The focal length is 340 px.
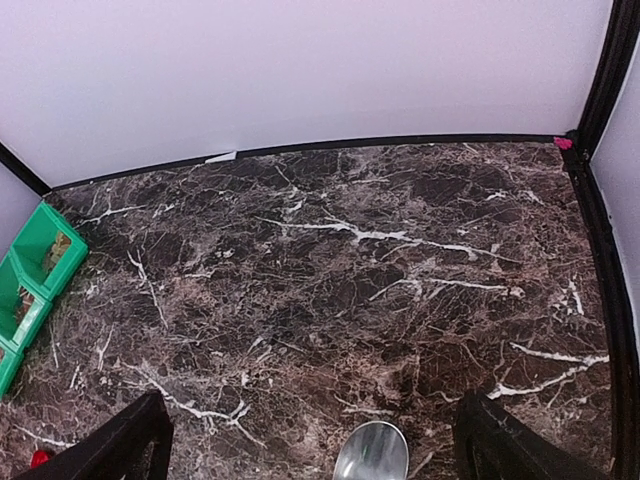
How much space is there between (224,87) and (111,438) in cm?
47.0

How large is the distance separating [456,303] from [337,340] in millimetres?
128

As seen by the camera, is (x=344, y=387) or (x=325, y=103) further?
(x=325, y=103)

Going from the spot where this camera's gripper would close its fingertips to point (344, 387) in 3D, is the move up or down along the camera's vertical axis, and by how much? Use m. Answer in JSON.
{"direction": "down", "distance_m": 0.092}

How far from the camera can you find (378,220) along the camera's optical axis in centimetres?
40.0

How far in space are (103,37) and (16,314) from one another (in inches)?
20.94

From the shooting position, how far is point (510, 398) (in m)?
0.261

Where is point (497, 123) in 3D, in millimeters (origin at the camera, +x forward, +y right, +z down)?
(420, 267, -167)

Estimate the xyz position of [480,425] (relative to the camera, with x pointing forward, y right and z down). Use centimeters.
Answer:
(7.8, 4.8, 5.2)

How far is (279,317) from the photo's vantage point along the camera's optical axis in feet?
1.220

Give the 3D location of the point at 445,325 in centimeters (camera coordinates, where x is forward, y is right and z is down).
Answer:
(31.7, 13.5, 8.5)

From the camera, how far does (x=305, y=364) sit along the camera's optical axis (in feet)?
1.106

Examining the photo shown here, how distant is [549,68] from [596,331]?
0.319 metres

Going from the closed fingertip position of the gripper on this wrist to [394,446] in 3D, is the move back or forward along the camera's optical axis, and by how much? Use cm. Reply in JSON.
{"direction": "forward", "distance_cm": 13.2}

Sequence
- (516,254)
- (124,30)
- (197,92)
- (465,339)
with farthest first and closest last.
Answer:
1. (197,92)
2. (124,30)
3. (516,254)
4. (465,339)

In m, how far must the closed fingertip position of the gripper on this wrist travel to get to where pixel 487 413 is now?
0.051

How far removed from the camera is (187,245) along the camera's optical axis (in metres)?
0.464

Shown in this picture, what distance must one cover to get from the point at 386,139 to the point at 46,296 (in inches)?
23.65

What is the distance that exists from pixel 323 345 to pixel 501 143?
0.351 meters

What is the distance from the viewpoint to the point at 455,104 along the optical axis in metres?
0.411

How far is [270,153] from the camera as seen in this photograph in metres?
0.525

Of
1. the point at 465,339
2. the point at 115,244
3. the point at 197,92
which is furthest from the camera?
the point at 115,244

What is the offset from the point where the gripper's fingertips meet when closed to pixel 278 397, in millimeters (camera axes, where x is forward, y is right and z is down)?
(233, -33, 109)

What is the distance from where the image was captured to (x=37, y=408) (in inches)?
15.38

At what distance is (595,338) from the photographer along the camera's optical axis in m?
0.257

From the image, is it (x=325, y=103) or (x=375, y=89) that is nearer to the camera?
(x=375, y=89)
